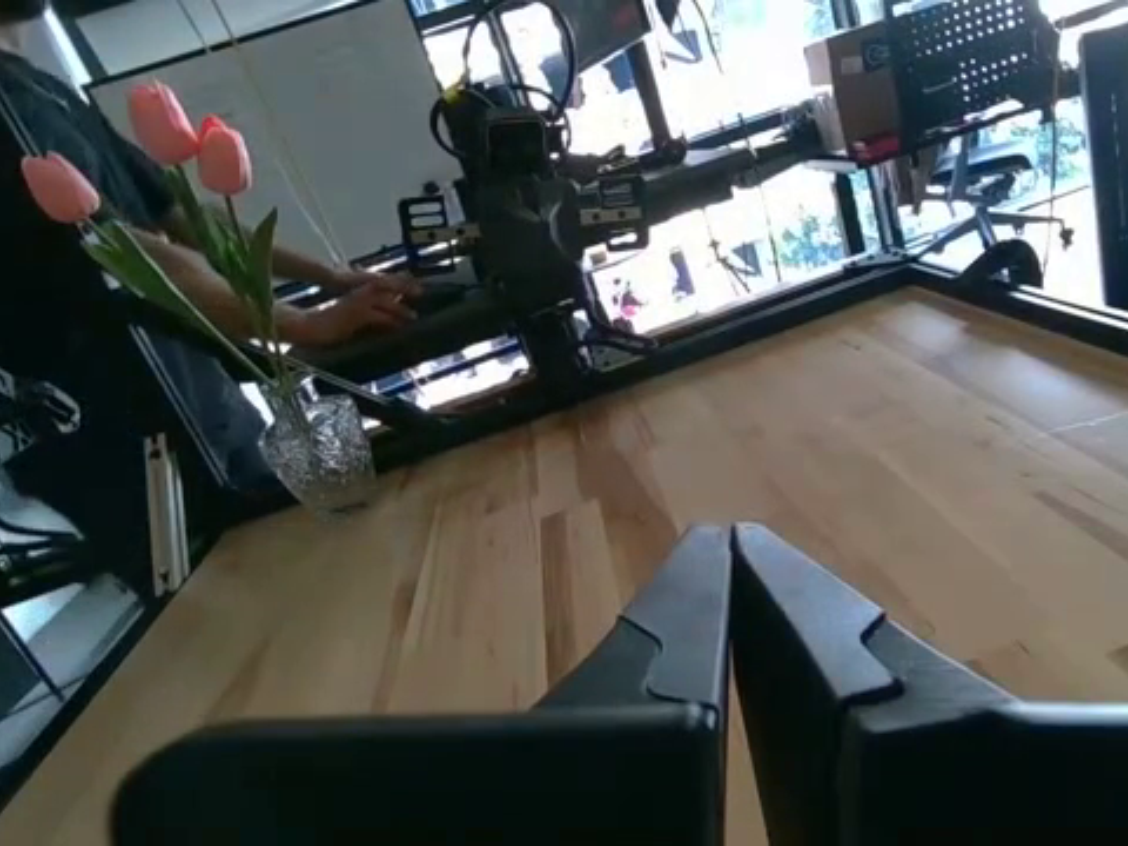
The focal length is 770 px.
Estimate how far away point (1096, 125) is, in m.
2.17
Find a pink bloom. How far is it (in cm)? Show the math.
Position in the image: (222, 144)
Edge pixels: (224, 125), (224, 193)
Apparent size = 193 - 125 = 68 px
Physical size ≈ 4.2 cm
Distance = focal length · physical size / apparent size = 770 · 4.2 / 68 = 47.6 cm
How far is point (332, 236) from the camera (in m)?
3.06
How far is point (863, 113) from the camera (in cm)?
227.5
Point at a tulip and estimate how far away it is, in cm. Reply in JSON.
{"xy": [160, 121], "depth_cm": 46.6}
